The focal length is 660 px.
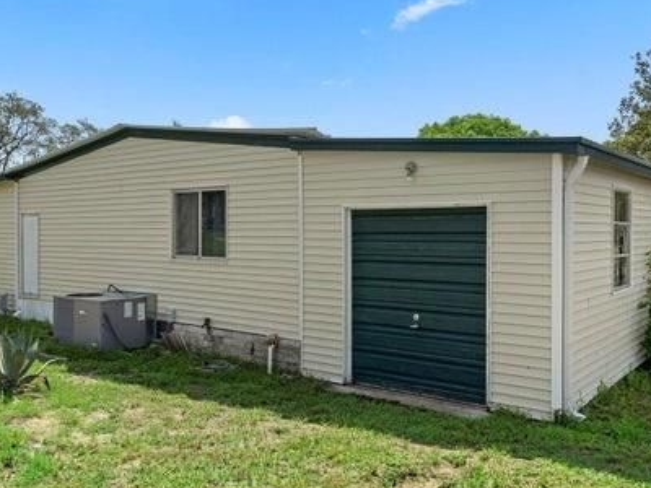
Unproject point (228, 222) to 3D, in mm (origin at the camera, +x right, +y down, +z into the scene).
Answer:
(-1366, -314, 9294)

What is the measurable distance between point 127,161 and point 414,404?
6.31 metres

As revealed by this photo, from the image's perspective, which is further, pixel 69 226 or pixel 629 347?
pixel 69 226

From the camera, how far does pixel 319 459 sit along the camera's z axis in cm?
527

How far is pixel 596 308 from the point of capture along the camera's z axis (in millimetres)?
7210

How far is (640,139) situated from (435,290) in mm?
20843

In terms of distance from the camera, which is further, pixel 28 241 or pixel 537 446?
pixel 28 241

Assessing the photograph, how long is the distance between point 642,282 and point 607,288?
1779 mm

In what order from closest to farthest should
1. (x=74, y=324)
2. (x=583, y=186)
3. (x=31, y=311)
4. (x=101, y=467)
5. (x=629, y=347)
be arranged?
(x=101, y=467), (x=583, y=186), (x=629, y=347), (x=74, y=324), (x=31, y=311)

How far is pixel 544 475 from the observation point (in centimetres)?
495

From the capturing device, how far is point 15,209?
12999mm

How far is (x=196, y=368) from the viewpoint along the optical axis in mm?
8738

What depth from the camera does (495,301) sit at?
22.1 feet

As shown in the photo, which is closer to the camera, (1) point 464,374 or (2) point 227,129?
(1) point 464,374

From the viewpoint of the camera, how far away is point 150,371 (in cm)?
854

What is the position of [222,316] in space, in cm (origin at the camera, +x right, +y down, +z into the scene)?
(-148, 103, 947)

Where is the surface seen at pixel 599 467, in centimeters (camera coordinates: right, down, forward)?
(210, 171, 516)

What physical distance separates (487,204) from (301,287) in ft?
8.75

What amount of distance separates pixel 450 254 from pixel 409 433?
201 centimetres

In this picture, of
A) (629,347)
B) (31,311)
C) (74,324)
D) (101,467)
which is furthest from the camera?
(31,311)

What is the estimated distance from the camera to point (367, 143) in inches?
294

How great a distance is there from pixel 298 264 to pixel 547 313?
319 cm

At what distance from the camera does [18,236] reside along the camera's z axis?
510 inches
